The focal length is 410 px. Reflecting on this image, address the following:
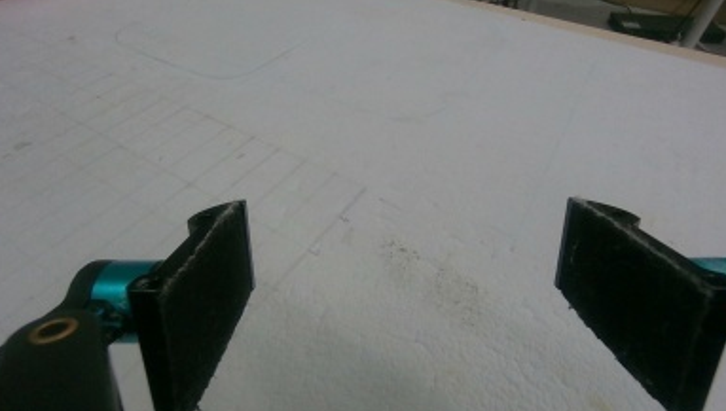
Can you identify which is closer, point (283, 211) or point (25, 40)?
point (283, 211)

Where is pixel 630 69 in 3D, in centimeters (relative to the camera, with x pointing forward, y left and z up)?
(30.6, -19.9, 10.2)

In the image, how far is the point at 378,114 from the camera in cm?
25.8

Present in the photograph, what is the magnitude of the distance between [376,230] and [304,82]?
5.55 inches

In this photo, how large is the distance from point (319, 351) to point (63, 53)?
31.3cm

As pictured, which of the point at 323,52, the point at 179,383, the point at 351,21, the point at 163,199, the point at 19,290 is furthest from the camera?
the point at 351,21

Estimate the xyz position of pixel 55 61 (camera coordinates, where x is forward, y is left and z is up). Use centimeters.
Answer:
(30.2, 22.7, 10.7)

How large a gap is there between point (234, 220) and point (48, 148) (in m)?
0.209

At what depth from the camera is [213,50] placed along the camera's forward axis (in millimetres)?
316

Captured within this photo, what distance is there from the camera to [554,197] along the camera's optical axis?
8.26 inches

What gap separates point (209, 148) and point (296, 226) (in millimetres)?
80

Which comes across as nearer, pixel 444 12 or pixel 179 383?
pixel 179 383

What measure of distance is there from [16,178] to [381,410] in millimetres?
220

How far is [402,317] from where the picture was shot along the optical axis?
0.162m

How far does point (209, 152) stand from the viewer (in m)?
0.231

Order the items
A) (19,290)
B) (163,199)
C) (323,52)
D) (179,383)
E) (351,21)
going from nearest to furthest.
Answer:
(179,383) → (19,290) → (163,199) → (323,52) → (351,21)

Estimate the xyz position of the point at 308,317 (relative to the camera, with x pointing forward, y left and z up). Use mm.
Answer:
(161, 22, -44)

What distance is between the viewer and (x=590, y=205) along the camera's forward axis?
9.0 centimetres

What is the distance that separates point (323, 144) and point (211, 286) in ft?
0.543

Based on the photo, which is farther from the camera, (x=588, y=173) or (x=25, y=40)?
(x=25, y=40)

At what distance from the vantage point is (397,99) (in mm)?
271

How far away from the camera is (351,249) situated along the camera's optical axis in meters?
0.185

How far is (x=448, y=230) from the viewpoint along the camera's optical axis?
194 mm
